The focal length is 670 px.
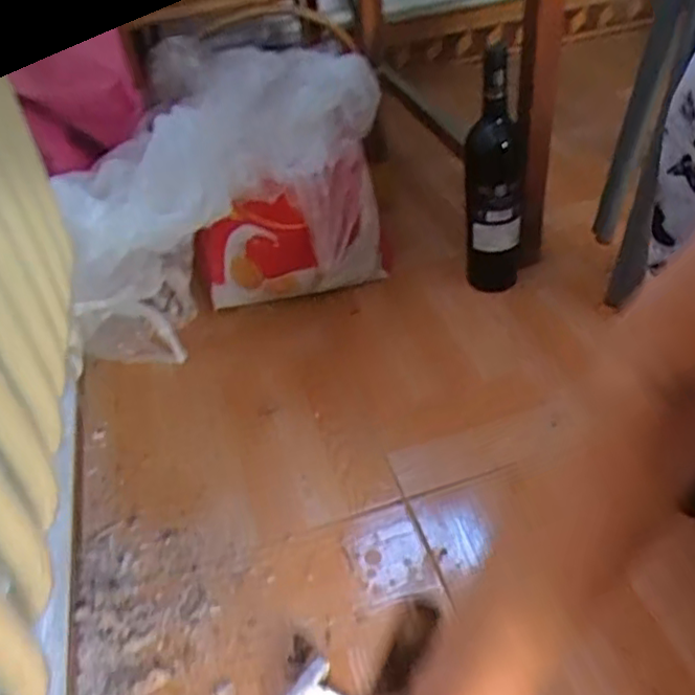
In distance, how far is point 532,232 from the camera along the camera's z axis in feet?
3.077

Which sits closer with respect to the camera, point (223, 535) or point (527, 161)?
point (223, 535)

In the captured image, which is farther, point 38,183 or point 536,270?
point 536,270

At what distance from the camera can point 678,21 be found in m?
0.697

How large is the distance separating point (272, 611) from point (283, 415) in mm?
262

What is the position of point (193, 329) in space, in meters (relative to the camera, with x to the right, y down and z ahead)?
(-0.218, -0.026, 0.950)

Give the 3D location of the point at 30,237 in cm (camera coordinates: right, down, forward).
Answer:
(-21.0, -7.3, 44.8)

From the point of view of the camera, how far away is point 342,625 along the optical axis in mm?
606

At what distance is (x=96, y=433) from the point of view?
81.5cm

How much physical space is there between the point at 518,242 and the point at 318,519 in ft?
1.551

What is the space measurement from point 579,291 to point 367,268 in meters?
0.297

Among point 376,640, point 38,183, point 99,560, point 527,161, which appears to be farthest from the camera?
point 527,161

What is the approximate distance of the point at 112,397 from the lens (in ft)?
2.785

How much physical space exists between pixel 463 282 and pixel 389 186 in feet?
0.653

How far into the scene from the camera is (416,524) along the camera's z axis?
67.4cm

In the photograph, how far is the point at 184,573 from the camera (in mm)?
660

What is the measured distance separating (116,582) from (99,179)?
1.355ft

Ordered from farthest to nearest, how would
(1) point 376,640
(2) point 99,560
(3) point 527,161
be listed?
(3) point 527,161, (2) point 99,560, (1) point 376,640

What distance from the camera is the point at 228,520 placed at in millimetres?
704

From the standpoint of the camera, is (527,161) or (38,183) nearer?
(38,183)

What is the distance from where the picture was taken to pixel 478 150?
2.696 feet

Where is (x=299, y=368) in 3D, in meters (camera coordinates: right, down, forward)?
(-0.063, 0.029, 0.896)

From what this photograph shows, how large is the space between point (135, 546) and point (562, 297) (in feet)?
2.050
